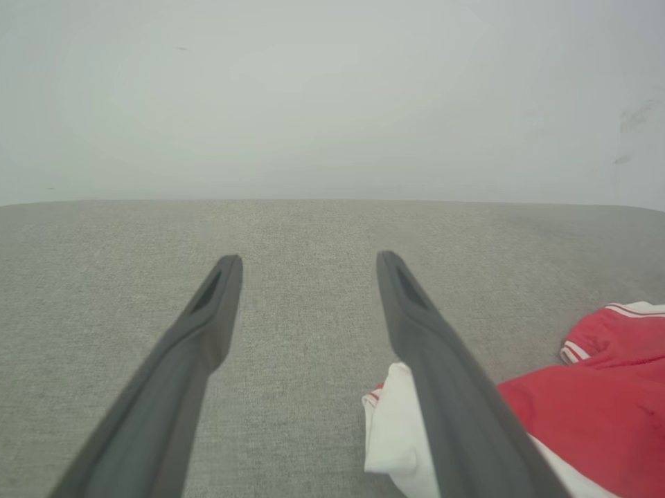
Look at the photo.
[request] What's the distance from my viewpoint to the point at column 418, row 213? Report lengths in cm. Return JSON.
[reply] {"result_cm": 44.2}
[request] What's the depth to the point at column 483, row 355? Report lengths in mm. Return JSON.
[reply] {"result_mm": 254}
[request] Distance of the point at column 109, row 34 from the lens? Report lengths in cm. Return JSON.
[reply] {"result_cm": 45.3}
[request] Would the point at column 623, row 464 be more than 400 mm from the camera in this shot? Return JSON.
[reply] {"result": false}
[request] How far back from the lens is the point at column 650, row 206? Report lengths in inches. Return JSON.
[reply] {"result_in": 30.9}
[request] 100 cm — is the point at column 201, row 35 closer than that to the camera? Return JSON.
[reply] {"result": true}
